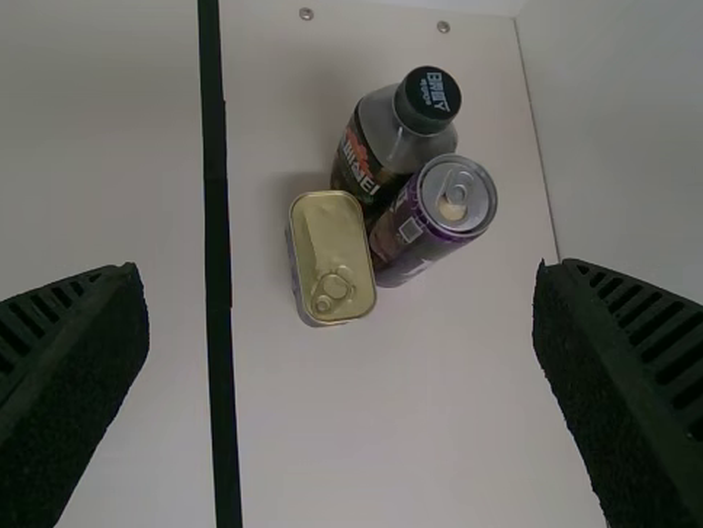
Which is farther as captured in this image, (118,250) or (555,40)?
(555,40)

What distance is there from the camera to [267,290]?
460 mm

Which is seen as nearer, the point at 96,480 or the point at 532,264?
the point at 96,480

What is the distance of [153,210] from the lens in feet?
1.485

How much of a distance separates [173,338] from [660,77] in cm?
41.4

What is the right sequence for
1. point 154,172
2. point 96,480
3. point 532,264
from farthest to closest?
point 532,264
point 154,172
point 96,480

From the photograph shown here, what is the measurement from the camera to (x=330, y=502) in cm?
43.1

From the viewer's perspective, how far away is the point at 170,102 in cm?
47.8

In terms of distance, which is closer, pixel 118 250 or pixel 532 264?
pixel 118 250

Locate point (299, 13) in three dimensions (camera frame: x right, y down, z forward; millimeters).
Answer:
(-48, -235, 529)

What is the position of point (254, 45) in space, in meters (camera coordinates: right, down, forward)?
(-0.087, -0.196, 0.510)

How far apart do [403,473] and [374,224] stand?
0.195 metres

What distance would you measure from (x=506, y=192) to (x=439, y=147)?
183 millimetres

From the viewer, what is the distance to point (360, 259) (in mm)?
434

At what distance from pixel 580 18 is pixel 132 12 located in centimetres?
39.4

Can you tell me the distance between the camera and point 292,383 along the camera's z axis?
0.447 m

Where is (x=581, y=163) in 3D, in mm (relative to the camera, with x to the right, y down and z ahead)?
(208, -91, 502)

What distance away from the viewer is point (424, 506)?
0.447 metres

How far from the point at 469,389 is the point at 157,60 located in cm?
38.3

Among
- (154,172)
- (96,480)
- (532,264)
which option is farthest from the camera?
(532,264)

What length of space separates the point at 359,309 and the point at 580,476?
24.9 centimetres

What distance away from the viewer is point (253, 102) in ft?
1.627

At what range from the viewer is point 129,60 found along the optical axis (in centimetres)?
47.8
